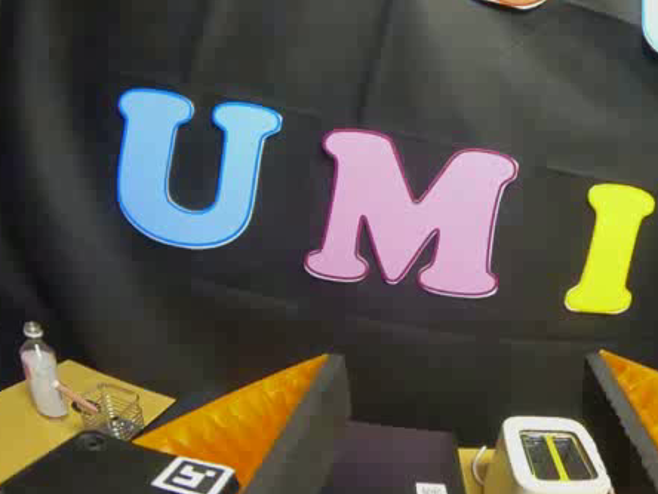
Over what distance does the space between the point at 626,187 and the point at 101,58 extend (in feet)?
3.537

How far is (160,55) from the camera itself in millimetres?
827

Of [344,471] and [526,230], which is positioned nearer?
[344,471]

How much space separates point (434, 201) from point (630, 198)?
1.265ft

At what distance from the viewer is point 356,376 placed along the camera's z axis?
2.868 feet

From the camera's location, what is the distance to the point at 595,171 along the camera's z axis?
31.14 inches

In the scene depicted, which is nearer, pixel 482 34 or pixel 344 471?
pixel 344 471

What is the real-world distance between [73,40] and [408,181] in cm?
77.2

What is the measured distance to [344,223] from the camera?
0.843 meters

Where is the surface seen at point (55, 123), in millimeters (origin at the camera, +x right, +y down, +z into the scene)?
(-583, -242, 859)

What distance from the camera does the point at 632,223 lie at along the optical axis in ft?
2.609

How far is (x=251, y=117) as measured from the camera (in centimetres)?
83.1

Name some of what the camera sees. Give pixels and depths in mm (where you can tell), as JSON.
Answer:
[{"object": "white toaster", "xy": [546, 482], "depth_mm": 456}, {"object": "glass container", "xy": [111, 411]}, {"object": "small bottle", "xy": [40, 373]}]

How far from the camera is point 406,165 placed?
32.30 inches

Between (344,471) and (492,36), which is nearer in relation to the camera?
(344,471)

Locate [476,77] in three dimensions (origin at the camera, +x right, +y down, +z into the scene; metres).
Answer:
(0.257, -0.347, 0.792)

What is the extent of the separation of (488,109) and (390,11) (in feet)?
0.922

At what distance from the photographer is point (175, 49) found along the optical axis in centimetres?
82.4
